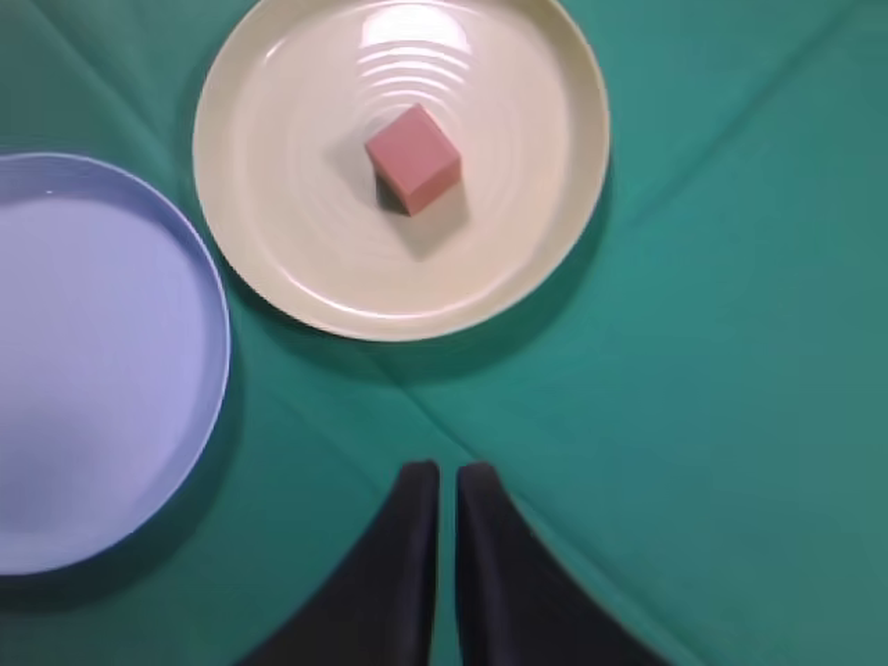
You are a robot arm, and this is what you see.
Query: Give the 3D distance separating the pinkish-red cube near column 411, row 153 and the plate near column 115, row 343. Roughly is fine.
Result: distance from the pinkish-red cube near column 411, row 153 to the plate near column 115, row 343 is roughly 18 cm
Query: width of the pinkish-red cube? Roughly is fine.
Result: The pinkish-red cube is roughly 4 cm across.
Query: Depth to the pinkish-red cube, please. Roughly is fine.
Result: The depth of the pinkish-red cube is 33 cm.
